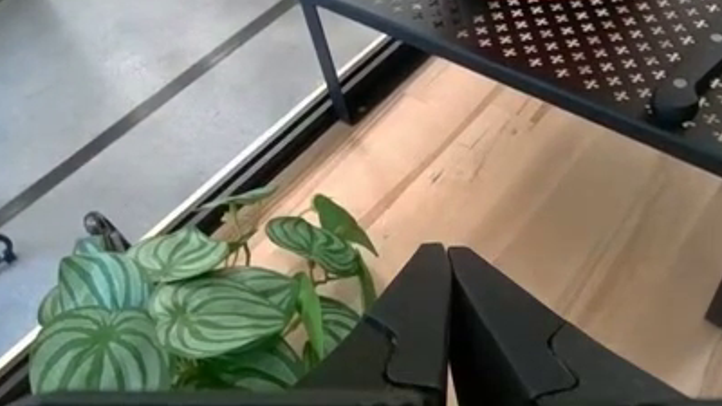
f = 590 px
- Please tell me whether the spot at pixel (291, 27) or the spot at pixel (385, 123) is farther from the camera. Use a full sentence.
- When the spot at pixel (291, 27) and the spot at pixel (385, 123) are compared by camera distance, the farther is the spot at pixel (291, 27).
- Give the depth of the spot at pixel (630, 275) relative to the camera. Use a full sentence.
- The spot at pixel (630, 275) lies at roughly 363 millimeters from the camera.
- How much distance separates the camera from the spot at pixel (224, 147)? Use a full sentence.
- The spot at pixel (224, 147) appears at a camera distance of 1765 millimeters.
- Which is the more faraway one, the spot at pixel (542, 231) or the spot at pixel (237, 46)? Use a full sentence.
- For the spot at pixel (542, 231) versus the spot at pixel (237, 46), the deeper object is the spot at pixel (237, 46).
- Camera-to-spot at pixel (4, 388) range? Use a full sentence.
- The distance between the camera and the spot at pixel (4, 388) comes out to 386 millimeters.
